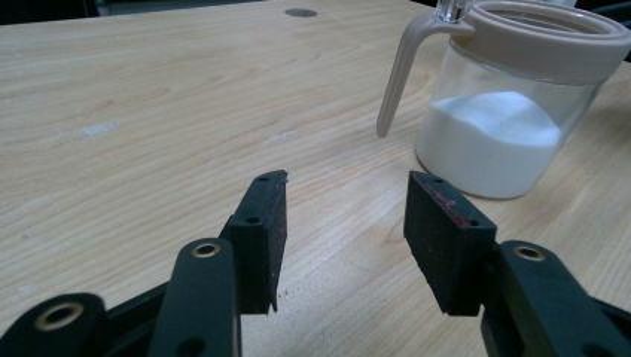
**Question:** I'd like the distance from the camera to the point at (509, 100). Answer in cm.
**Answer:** 15.9 cm

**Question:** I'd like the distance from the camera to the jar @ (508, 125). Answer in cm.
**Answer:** 16.6 cm

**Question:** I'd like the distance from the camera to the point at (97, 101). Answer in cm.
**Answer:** 24.8 cm

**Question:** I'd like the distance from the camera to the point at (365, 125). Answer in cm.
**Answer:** 24.9 cm

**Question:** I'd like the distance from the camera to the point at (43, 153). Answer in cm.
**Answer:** 19.8 cm

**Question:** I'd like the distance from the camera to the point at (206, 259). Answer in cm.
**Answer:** 6.6 cm

